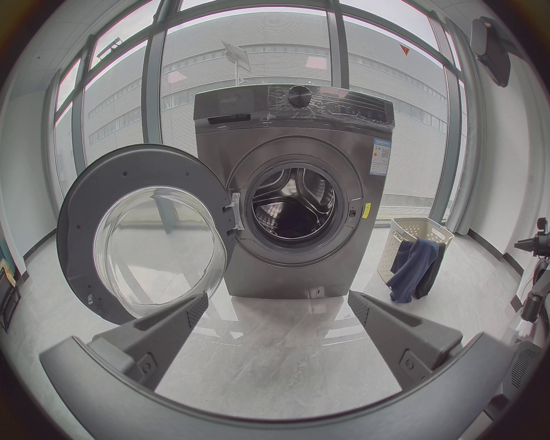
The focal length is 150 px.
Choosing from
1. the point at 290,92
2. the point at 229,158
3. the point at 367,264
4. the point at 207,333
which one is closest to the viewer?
the point at 290,92

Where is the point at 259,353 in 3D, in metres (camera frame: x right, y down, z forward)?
(-0.058, 0.516, 0.442)

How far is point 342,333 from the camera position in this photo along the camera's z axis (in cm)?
49.8

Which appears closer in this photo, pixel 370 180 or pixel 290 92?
pixel 290 92

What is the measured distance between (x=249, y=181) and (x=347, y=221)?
0.350 meters

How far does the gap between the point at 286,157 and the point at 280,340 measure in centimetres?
67.1

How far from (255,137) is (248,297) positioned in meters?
0.685

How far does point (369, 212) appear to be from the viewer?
0.454 metres

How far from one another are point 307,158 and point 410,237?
2.004 feet

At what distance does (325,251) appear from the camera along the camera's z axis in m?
0.536

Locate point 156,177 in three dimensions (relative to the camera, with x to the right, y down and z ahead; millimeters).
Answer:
(-232, -82, 237)

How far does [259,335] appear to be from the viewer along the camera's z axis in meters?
0.514

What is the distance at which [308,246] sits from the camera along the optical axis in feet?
1.725

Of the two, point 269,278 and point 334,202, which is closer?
point 334,202

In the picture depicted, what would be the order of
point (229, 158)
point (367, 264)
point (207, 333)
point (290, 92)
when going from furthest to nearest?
point (367, 264) → point (207, 333) → point (229, 158) → point (290, 92)

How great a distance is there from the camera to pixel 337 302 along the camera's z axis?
0.645 meters

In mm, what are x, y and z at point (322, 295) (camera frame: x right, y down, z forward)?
(230, 369, 651)

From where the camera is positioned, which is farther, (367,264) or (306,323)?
(367,264)

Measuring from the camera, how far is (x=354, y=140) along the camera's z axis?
0.356 metres

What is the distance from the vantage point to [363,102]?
0.999 ft

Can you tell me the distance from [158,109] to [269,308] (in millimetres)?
1678

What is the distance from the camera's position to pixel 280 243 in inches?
22.05

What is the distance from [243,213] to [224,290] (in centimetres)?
49.1
